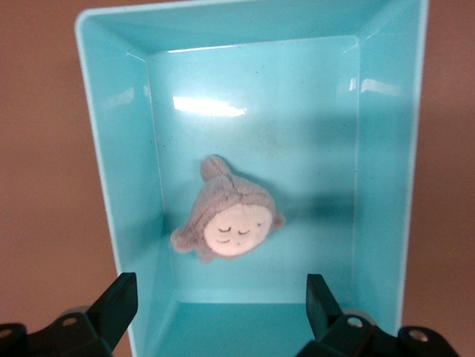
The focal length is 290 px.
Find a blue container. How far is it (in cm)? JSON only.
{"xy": [297, 89], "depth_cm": 29.6}
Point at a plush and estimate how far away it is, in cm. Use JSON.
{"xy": [234, 215], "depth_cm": 26.1}
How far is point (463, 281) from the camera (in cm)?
33.3
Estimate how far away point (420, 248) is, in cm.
32.7
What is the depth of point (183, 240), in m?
0.267
